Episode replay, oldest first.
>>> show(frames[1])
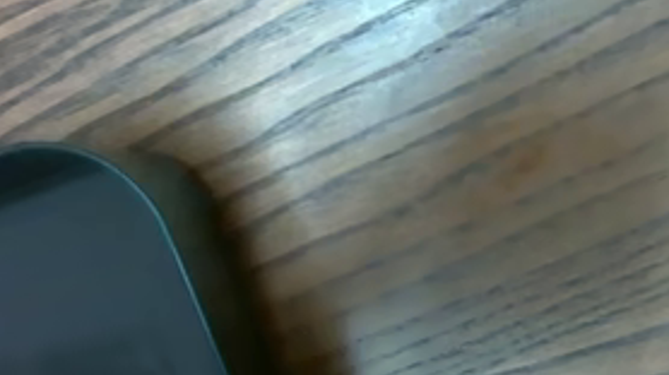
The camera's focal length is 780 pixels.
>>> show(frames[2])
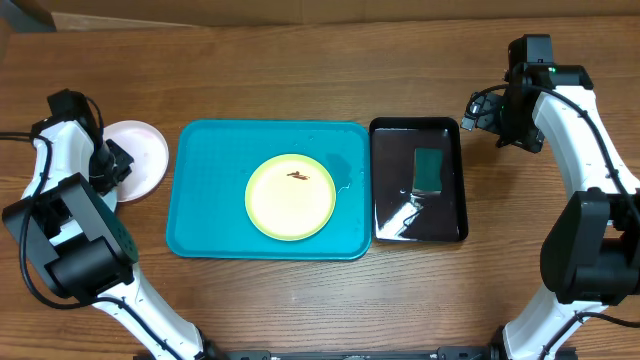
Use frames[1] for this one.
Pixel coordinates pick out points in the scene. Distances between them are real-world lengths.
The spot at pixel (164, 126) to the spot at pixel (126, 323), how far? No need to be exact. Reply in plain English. ~5 centimetres
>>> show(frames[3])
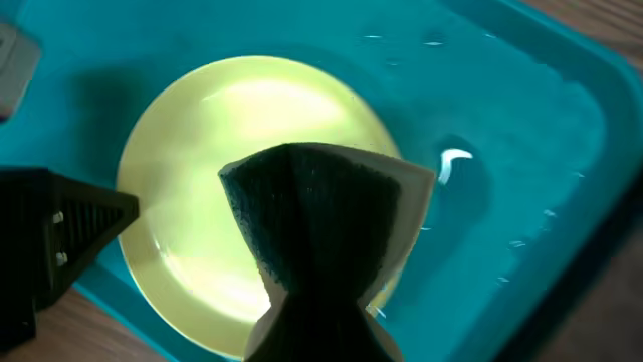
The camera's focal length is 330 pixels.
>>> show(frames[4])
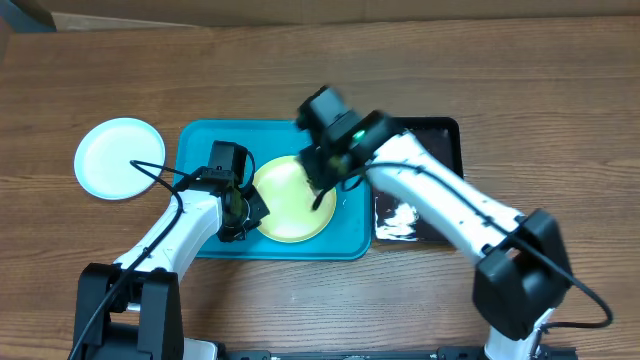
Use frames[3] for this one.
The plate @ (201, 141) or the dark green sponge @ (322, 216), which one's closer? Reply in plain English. The dark green sponge is nearer.
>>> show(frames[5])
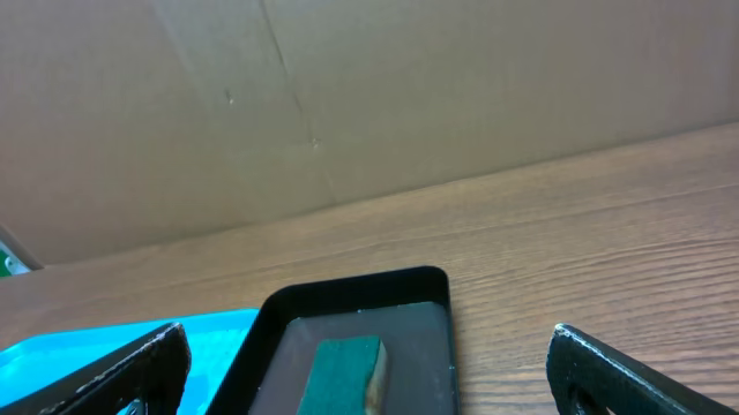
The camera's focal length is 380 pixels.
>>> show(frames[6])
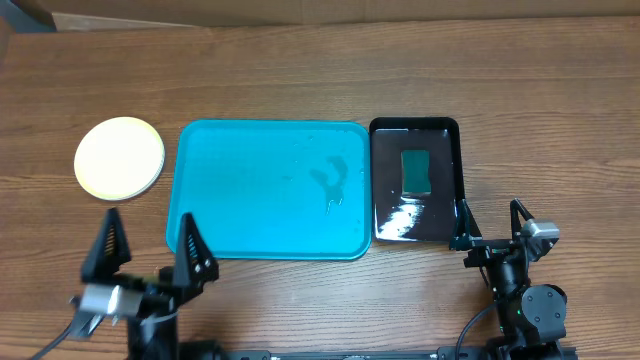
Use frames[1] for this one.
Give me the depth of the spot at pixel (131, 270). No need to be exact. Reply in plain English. That's 20 centimetres.
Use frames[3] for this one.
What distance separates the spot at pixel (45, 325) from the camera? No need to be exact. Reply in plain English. Roughly 25 centimetres.
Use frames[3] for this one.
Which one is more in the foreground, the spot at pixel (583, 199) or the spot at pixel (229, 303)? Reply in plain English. The spot at pixel (583, 199) is closest.
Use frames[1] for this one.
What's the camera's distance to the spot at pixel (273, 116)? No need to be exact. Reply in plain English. The camera is 19 centimetres from the spot at pixel (273, 116).
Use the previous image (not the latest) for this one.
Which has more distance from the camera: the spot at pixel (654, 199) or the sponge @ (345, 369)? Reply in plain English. The spot at pixel (654, 199), by depth.
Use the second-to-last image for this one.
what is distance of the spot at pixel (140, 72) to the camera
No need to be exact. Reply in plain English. Roughly 58 centimetres.
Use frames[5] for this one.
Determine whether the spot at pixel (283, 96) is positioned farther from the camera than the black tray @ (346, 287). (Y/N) Y
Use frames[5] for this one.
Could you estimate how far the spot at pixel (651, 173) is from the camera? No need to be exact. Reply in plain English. Roughly 48 centimetres from the viewpoint.
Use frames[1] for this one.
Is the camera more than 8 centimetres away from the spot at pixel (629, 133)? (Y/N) Y
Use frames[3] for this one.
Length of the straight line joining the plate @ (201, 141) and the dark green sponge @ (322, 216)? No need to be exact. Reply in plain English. Around 17 centimetres, point to point.
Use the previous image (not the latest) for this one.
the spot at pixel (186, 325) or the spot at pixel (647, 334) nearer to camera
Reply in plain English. The spot at pixel (647, 334).
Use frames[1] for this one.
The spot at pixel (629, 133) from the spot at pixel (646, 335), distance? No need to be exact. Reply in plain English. Roughly 5 centimetres in a straight line.
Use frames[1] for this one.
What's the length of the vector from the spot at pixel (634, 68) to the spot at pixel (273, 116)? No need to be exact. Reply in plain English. Somewhere around 8 centimetres.
